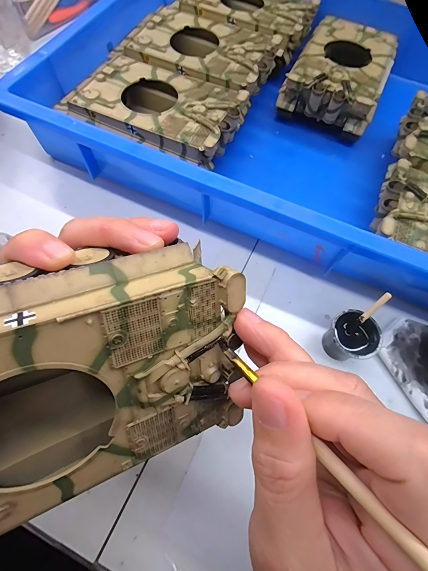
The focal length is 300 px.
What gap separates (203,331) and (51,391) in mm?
88

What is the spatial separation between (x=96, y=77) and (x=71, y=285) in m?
0.289

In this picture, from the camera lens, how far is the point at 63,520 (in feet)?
0.647

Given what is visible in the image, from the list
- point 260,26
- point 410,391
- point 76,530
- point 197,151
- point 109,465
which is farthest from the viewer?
point 260,26

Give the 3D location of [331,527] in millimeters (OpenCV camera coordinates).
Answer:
(37, 76, 95)

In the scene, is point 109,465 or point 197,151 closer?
point 109,465

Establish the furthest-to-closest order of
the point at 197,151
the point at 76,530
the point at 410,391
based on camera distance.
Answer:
the point at 197,151 → the point at 410,391 → the point at 76,530

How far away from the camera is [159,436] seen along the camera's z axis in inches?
5.67

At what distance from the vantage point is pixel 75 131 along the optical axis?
249 millimetres

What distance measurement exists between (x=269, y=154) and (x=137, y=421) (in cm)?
31.1

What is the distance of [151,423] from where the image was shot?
138 millimetres

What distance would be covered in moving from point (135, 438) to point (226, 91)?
31.7 cm

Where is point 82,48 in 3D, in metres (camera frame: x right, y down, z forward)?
(-0.140, -0.252, 0.320)

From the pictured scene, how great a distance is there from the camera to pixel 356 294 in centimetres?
28.3

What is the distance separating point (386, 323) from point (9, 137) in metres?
0.438

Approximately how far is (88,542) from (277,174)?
357 millimetres

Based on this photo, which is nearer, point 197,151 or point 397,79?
point 197,151

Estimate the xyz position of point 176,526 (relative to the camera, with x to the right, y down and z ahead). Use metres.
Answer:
(-0.025, 0.159, 0.199)

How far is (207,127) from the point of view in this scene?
275mm

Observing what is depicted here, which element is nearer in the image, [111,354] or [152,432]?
[111,354]

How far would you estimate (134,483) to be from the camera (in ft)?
0.688

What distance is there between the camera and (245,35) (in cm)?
34.4

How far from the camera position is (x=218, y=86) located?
1.007 ft
